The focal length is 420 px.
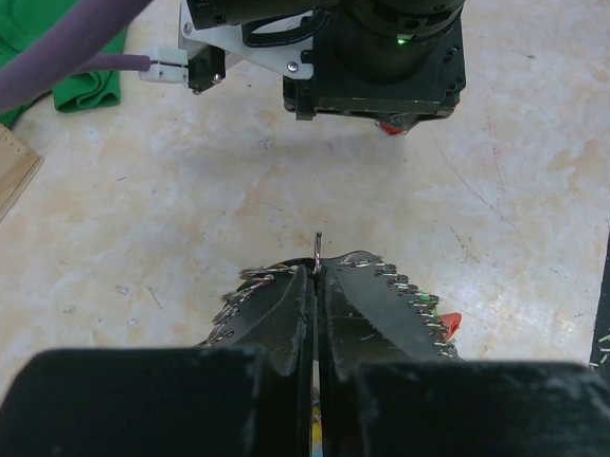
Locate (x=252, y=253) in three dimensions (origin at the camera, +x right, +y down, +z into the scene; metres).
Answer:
(-0.038, 0.018, 0.301)

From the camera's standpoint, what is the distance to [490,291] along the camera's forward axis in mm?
281

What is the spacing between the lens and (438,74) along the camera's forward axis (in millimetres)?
219

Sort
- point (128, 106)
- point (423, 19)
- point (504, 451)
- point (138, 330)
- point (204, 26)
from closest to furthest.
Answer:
point (504, 451), point (204, 26), point (423, 19), point (138, 330), point (128, 106)

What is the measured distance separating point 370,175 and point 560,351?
17.8 centimetres

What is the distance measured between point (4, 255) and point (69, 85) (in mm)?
145

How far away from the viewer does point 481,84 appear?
347mm

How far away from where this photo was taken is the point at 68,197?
1.070 ft

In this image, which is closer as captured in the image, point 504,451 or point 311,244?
point 504,451

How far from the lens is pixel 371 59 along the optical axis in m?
0.20

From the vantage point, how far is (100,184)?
0.33 meters

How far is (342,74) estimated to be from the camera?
0.21m

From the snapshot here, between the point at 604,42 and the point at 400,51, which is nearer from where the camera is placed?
the point at 400,51

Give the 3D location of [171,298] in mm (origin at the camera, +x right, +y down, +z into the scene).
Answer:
(-93, 49, 291)

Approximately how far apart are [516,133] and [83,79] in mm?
357

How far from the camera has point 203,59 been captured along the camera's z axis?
0.712 feet

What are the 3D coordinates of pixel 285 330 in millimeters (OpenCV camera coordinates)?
(-4, 22, 89)

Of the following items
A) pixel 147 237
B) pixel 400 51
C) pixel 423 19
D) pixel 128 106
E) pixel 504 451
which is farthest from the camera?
pixel 128 106

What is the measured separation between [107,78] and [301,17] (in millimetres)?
213

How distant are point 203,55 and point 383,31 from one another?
3.74 inches

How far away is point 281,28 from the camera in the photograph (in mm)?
208

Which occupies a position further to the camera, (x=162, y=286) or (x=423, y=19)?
(x=162, y=286)

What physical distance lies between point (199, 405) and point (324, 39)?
21.3 cm
